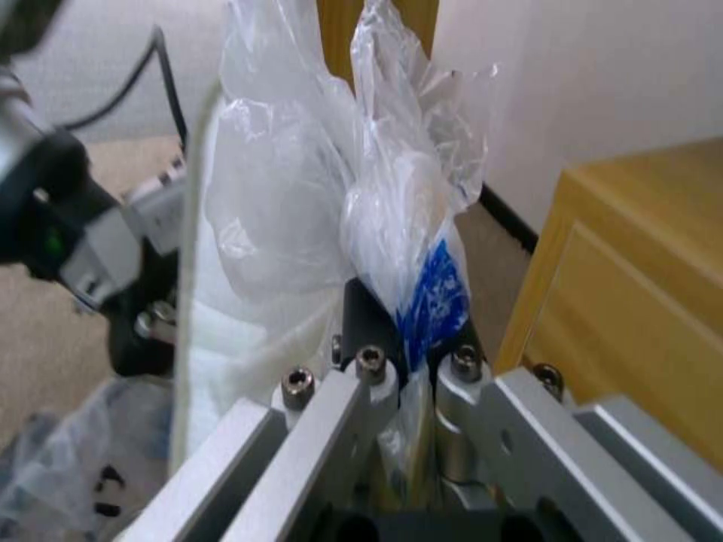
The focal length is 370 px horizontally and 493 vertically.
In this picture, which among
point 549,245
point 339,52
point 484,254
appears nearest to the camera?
point 549,245

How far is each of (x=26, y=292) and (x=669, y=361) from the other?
3.437ft

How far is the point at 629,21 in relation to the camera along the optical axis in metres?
0.725

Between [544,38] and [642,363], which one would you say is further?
[544,38]

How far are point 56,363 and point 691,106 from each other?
121.7 centimetres

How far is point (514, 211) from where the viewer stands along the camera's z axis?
106.1cm

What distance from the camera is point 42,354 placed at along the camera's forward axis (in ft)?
2.232

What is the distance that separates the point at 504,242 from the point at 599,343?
3.026 ft

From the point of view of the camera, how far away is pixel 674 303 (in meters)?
0.156

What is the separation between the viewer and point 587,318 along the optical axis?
0.636ft

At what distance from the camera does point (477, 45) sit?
111.4 cm

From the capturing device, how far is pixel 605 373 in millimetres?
188

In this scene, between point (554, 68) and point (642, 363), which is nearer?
point (642, 363)

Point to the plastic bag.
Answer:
(361,202)

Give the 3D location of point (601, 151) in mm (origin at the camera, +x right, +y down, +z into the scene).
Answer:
(528, -197, 802)

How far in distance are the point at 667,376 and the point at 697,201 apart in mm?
66

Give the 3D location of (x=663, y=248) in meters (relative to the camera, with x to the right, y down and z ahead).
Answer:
(0.132, -0.007, 0.159)

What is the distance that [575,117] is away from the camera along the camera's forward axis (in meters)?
0.856
